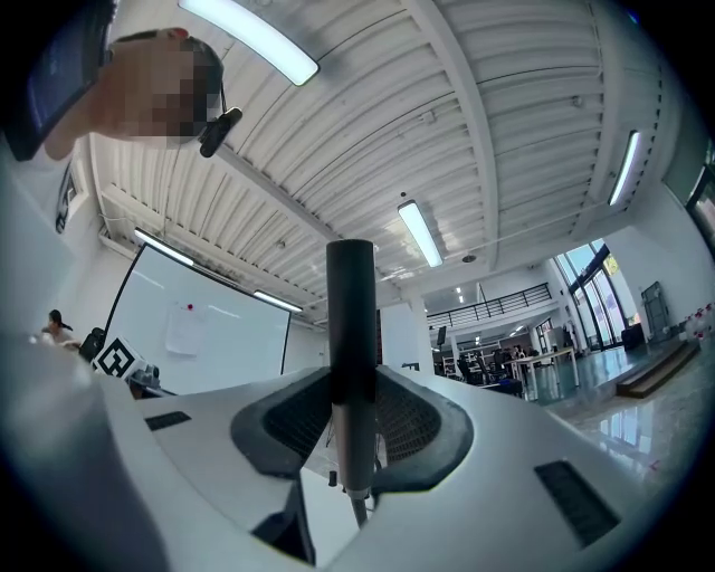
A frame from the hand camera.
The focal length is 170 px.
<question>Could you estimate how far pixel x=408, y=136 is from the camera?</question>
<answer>3.8 feet, roughly.</answer>
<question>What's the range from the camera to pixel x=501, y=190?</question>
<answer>4.8 feet.</answer>
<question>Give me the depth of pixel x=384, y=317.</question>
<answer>That's 12.9 feet.</answer>
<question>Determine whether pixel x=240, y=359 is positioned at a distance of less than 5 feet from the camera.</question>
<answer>yes</answer>
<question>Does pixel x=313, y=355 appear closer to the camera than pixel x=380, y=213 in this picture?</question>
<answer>no</answer>
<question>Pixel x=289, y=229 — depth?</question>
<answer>It's 7.1 feet away.</answer>
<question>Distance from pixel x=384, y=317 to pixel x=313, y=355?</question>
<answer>About 9.3 feet, straight-line.</answer>
